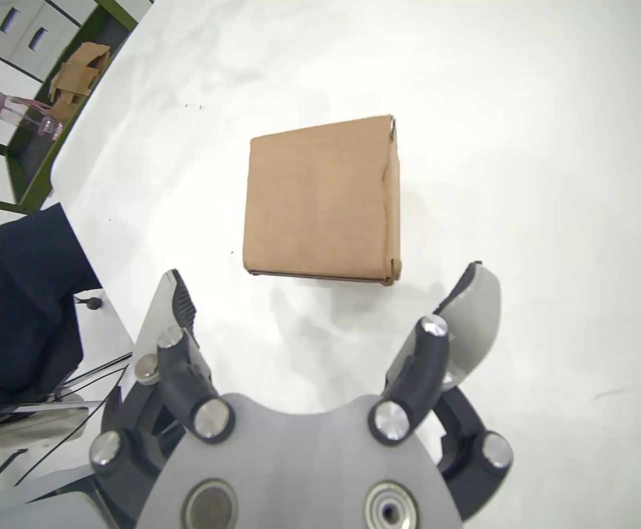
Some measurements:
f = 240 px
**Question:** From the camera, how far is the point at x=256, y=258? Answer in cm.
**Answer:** I'd estimate 13.4cm.

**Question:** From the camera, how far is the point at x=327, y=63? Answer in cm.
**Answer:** I'd estimate 21.5cm.

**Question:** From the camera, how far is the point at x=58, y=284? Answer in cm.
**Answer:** I'd estimate 45.9cm.

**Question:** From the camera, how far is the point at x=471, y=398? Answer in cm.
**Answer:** I'd estimate 16.3cm.

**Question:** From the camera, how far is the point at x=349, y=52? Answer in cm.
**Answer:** I'd estimate 20.9cm.

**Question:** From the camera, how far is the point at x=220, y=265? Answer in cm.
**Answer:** I'd estimate 24.0cm.

